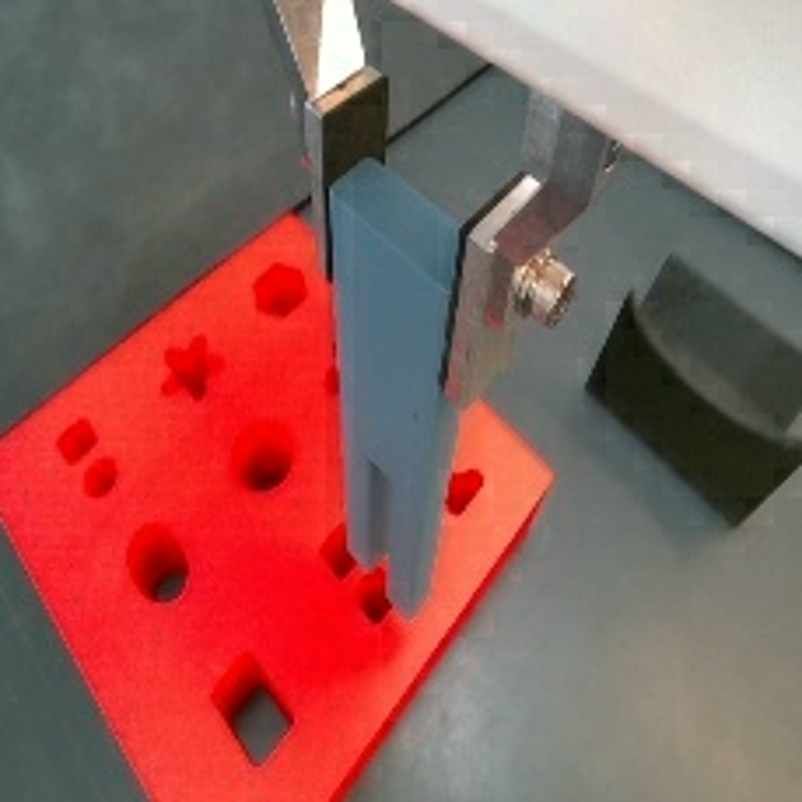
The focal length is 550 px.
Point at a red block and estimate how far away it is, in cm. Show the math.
Position in the image: (173, 513)
Edges: (77, 381), (406, 701)
Span in the image = √((406 − 77)² + (701 − 381)²) = 459 px
Actual span ≈ 23.3 cm
Distance from the camera = focal length × actual span ÷ span in the image = 550 × 23.3 ÷ 459 = 27.9 cm
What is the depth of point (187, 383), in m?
0.352
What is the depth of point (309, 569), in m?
0.282
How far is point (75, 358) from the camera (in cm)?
38.0
